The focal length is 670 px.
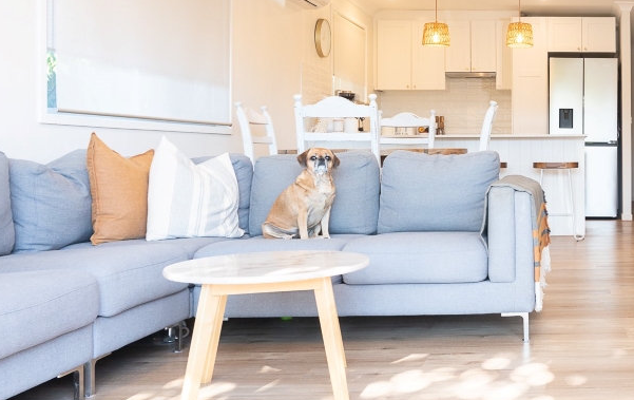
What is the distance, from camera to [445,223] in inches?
121

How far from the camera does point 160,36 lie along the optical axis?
390 centimetres

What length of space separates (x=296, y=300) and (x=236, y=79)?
7.93ft

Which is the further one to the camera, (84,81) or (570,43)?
(570,43)

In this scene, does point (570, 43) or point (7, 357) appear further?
point (570, 43)

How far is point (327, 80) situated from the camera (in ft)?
21.7

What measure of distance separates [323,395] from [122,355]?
37.6 inches

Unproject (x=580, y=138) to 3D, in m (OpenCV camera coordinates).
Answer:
(2.44, -0.56, 5.92)

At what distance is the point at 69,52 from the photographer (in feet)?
10.5

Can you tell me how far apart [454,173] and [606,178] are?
5.06m

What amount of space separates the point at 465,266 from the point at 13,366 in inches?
62.1

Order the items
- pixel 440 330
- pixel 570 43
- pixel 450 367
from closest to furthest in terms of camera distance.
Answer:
pixel 450 367 → pixel 440 330 → pixel 570 43

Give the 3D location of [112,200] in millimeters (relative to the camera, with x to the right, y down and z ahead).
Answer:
(-843, -4, 2882)

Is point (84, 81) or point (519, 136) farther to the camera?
point (519, 136)

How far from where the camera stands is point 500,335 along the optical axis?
277cm

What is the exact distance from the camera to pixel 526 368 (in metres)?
2.32

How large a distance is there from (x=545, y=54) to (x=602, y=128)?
3.60 feet

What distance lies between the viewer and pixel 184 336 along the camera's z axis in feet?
9.54

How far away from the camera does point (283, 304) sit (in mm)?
2768

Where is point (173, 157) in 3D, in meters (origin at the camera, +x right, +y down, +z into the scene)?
(-0.63, -0.19, 3.04)

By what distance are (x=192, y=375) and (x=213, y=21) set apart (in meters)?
2.99

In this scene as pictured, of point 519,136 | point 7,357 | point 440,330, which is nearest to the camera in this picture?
point 7,357

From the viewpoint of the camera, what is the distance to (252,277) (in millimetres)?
1851
